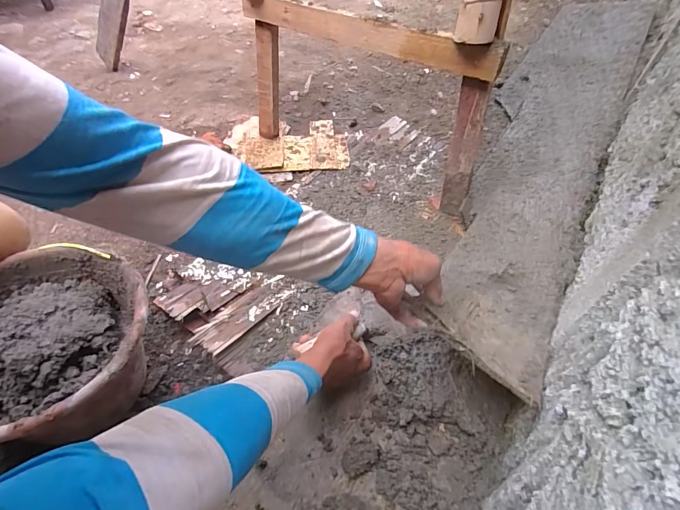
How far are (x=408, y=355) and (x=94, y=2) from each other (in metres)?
2.263

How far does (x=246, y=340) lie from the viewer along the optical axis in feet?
2.085

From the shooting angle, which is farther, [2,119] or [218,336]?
[218,336]

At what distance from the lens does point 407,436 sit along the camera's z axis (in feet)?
1.771

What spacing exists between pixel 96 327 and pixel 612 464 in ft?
1.911

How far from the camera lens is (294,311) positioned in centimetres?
69.7

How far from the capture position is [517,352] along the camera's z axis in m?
0.498

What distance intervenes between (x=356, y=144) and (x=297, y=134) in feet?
0.635

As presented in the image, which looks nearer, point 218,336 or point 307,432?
point 307,432

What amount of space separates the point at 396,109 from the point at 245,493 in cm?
112.8

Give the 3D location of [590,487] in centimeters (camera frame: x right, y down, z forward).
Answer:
(18.4, 17.2, 29.8)

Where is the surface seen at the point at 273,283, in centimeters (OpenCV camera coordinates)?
(-13.3, 5.4, 73.8)

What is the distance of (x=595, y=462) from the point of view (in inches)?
12.09

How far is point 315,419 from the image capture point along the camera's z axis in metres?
0.545

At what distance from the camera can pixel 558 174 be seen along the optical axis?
92.9 cm

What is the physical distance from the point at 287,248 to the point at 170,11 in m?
2.136

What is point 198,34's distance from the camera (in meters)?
1.642

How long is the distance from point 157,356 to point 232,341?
0.497 feet

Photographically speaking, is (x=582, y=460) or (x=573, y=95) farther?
(x=573, y=95)

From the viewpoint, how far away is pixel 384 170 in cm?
100.4

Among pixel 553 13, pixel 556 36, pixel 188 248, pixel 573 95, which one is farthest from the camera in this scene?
pixel 553 13

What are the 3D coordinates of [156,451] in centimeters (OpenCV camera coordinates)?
(-13.0, 13.8, 26.3)

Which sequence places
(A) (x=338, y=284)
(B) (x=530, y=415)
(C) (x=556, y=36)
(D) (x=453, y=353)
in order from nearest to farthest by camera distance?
(A) (x=338, y=284) < (B) (x=530, y=415) < (D) (x=453, y=353) < (C) (x=556, y=36)
